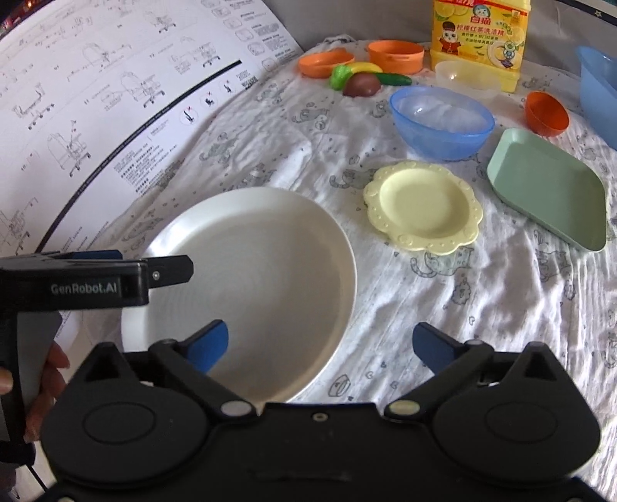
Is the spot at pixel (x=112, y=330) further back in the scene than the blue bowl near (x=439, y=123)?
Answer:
Nope.
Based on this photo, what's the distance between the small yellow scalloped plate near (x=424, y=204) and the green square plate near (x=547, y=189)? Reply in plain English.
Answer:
~14.7 centimeters
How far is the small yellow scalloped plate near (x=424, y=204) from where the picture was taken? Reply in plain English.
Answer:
It's roughly 22.5 centimeters from the lens.
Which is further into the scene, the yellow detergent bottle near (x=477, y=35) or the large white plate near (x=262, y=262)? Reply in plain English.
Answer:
I'd go with the yellow detergent bottle.
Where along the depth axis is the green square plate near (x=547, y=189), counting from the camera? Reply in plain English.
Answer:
21.7 centimeters or so.
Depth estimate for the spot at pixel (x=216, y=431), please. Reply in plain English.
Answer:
4.8 centimeters from the camera.
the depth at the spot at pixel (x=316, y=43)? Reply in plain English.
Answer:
About 55.1 centimeters from the camera.
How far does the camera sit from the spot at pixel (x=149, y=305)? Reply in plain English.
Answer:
About 20.5 centimeters from the camera.
